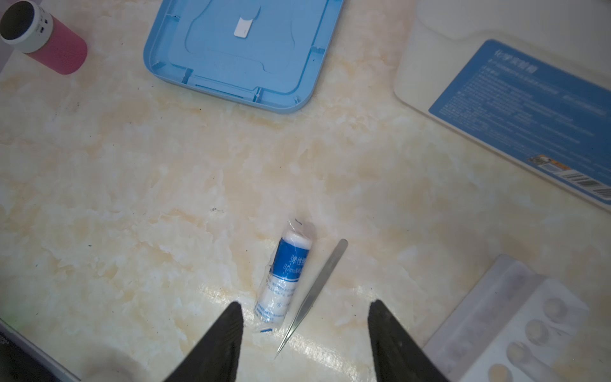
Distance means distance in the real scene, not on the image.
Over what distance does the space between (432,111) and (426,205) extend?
0.096m

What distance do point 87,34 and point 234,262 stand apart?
1.331 ft

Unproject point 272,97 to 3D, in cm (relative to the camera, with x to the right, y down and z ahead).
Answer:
(-4.0, -11.2, 27.3)

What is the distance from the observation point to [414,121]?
250 mm

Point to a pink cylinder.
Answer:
(43,36)

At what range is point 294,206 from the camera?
253 mm

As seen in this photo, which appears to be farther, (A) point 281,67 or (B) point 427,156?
(A) point 281,67

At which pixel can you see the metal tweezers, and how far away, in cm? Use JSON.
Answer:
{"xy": [314, 290], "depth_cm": 23.2}

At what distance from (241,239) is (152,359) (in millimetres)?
163

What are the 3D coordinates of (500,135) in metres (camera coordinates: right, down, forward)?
(0.186, -0.049, 0.201)

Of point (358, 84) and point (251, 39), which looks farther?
point (251, 39)

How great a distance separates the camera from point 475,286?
21.6cm

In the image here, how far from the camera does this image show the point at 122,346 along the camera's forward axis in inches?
9.97

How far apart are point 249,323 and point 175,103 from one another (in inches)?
11.07

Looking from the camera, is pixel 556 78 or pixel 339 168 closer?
pixel 556 78

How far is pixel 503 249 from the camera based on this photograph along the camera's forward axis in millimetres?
220

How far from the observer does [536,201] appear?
0.729 ft

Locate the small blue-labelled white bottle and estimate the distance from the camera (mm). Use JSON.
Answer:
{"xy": [287, 274], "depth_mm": 212}

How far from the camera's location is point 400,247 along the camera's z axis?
232 mm

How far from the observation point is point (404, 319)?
0.222 meters
